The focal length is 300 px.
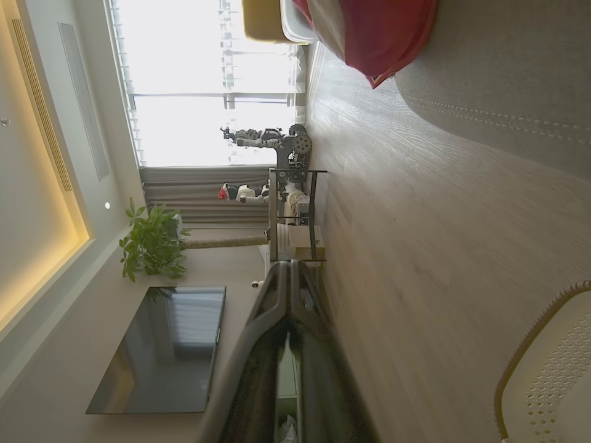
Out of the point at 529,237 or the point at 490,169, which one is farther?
the point at 490,169

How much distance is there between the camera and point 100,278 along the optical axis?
3633 mm

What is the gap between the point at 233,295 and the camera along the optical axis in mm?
3152

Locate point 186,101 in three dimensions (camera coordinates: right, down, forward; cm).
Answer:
(-141.2, -155.0, 386.9)

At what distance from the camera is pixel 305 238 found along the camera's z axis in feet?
8.718

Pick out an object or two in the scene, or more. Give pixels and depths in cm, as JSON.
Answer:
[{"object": "basket", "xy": [558, 344], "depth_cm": 37.6}, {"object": "sofa", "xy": [540, 74], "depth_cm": 18.0}, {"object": "jersey", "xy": [380, 37], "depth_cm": 28.0}, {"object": "dark screen", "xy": [165, 351], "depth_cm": 260.3}, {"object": "plant", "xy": [152, 246], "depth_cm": 379.4}]

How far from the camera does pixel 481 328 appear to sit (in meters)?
0.741

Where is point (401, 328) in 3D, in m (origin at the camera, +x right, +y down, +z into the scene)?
(0.413, 0.418, 1.201)

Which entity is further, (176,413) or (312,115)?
(312,115)

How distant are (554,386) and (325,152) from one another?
2.376 metres

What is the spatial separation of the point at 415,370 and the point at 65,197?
3.848 m

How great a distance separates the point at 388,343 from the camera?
133.8 cm

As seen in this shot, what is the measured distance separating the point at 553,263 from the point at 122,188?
476.9 centimetres

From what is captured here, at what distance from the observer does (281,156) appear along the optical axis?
361.8cm

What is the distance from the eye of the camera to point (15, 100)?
8.885 ft

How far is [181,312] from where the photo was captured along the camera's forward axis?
2.955 meters

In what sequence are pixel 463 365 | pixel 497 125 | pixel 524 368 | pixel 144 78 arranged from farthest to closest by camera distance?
1. pixel 144 78
2. pixel 463 365
3. pixel 524 368
4. pixel 497 125

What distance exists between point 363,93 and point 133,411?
2.652 meters
